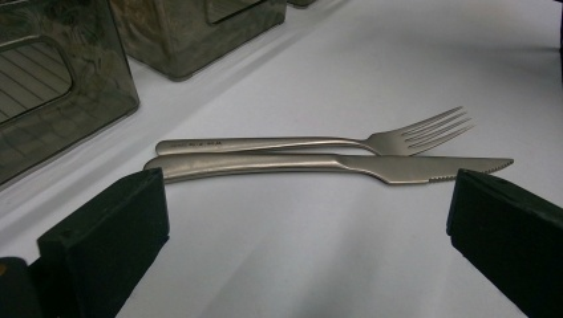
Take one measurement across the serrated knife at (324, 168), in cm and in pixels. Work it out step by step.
Actual size: about 22.1 cm
Edge pixels: (145, 167), (501, 169)
Size in the image = sqrt((501 - 145)^2 + (169 - 167)^2) = 356 px
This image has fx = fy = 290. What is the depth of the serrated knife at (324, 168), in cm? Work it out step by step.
Distance = focal length * actual size / size in the image = 290 * 22.1 / 356 = 18.0 cm
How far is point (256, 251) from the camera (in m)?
0.137
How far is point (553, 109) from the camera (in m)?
0.241
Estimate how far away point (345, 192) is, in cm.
16.4
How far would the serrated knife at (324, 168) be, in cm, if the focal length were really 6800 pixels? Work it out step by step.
Distance = focal length * actual size / size in the image = 6800 * 22.1 / 356 = 422.1 cm
